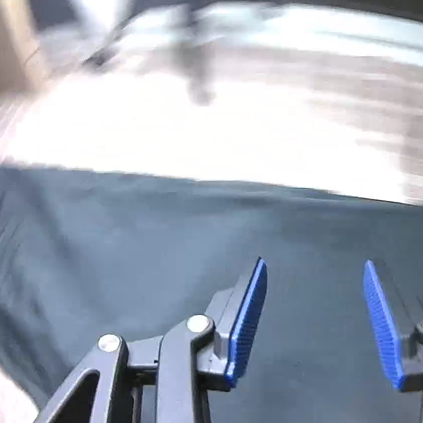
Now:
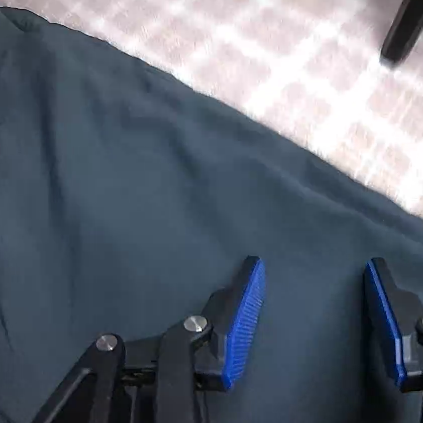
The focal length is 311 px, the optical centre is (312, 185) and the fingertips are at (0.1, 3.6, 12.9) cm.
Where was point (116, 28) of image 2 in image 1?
[83, 153]
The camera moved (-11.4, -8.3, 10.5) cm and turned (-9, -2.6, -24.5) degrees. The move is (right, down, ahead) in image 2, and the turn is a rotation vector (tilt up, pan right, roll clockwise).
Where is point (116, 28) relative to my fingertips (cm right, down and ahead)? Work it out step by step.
Same point in image 1: (83, 153)
Lens distortion: too large to triangulate
Depth by eye ≈ 16.7 cm
Right of the camera ≈ -13.9 cm
Down from the camera ≈ -11.1 cm
From the fingertips = (right, down, depth) − fingertips = (-13.9, -11.1, 16.7) − (0.1, 3.6, 12.9) = (-14.0, -14.7, 3.8) cm
Between the fingers? no
